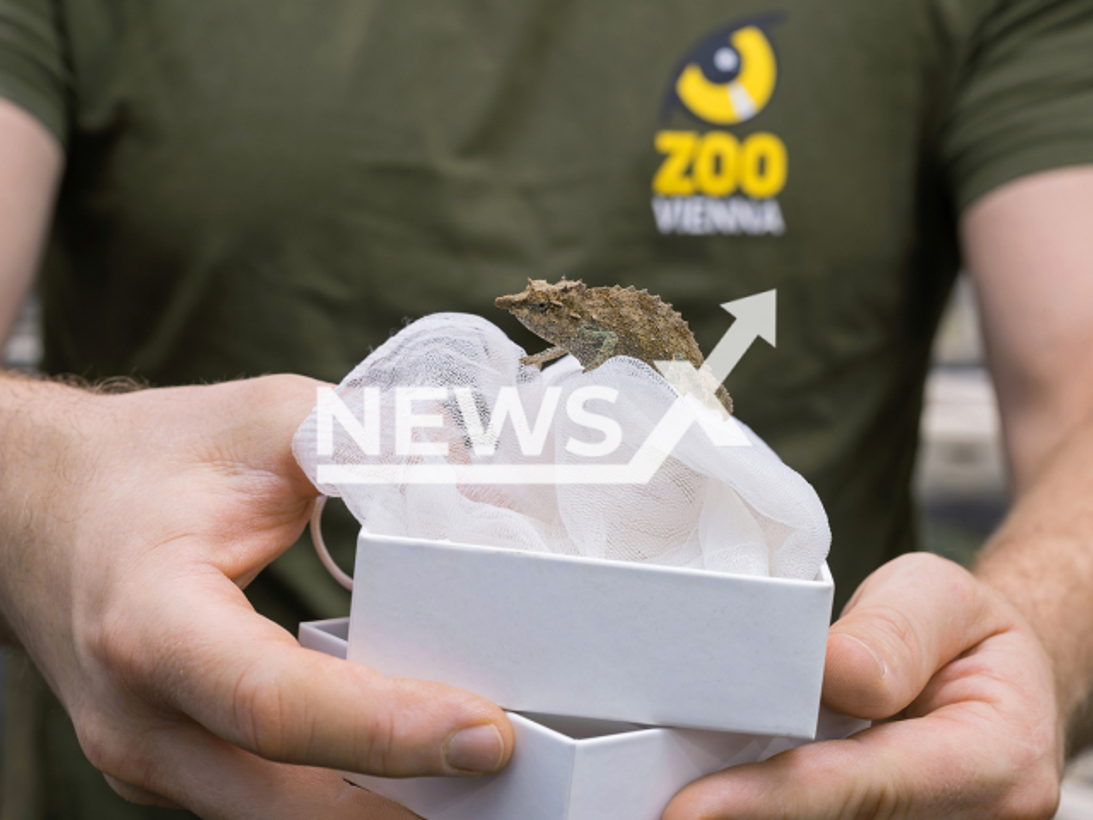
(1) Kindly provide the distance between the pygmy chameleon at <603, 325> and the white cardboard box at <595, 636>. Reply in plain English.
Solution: The 3D distance between the pygmy chameleon at <603, 325> and the white cardboard box at <595, 636> comes to 0.079 m.
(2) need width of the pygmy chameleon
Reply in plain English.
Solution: The width of the pygmy chameleon is 0.020 m.
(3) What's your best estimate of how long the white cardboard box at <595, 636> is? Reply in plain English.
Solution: The object referred to as the white cardboard box at <595, 636> is roughly 0.093 m long.
